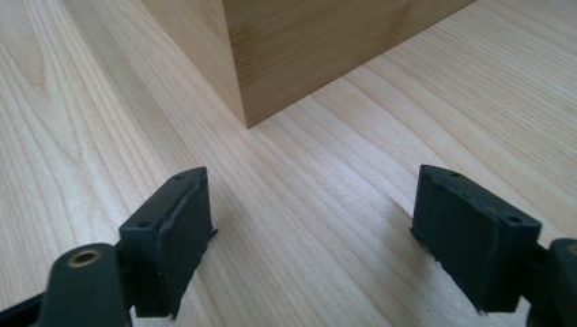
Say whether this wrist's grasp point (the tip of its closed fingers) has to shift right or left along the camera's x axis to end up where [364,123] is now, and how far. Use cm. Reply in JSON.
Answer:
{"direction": "right", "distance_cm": 2.3}

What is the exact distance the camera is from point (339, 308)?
9.0cm

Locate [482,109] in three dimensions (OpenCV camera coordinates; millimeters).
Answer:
(86, -24, 129)

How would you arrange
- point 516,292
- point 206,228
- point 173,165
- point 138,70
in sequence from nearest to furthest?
point 516,292
point 206,228
point 173,165
point 138,70

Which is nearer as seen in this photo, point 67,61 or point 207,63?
point 207,63

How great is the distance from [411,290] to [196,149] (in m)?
0.09

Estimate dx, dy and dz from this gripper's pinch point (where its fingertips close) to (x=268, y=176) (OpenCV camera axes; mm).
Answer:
(-16, -4, 0)

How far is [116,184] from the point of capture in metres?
0.11

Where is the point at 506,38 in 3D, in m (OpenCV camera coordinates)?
(0.114, -0.065, 0.152)

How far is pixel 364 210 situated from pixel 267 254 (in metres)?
0.04

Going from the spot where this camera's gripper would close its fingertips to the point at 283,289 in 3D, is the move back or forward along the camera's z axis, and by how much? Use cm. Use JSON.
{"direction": "back", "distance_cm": 2.0}

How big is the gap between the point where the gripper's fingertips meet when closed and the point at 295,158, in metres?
0.01

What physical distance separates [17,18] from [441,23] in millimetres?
231

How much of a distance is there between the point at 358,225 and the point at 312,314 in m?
0.03

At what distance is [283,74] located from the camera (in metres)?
0.11

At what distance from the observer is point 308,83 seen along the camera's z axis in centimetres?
12.7

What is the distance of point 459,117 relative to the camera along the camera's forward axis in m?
0.13

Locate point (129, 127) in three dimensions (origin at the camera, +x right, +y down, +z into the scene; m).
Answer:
(-0.066, -0.016, 0.124)

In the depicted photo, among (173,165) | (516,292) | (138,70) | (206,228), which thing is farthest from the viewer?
(138,70)

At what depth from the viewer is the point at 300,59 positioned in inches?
4.40

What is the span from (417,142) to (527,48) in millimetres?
89

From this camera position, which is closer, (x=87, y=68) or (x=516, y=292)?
(x=516, y=292)

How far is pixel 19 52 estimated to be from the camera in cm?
14.7

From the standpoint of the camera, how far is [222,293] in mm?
92

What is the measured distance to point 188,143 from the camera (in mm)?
120

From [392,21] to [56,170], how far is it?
15.3 centimetres

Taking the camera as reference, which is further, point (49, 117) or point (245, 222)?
point (49, 117)
